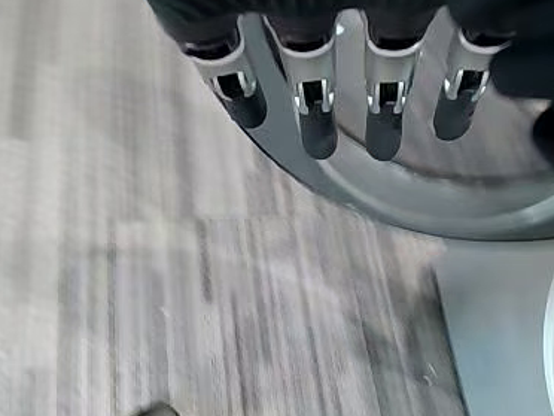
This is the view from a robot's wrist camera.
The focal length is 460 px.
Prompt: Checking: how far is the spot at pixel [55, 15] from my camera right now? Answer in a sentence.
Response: Seen from the camera, the spot at pixel [55, 15] lies at a depth of 80 cm.

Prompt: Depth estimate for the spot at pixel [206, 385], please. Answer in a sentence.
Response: In camera coordinates, the spot at pixel [206, 385] has a depth of 60 cm.

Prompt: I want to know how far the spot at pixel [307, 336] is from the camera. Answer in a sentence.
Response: The depth at the spot at pixel [307, 336] is 65 cm.

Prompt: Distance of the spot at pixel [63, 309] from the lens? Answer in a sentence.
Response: Looking through the camera, the spot at pixel [63, 309] is about 61 cm away.

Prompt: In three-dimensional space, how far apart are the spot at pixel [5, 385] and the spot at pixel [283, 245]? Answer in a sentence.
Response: The distance from the spot at pixel [5, 385] to the spot at pixel [283, 245] is 37 cm.

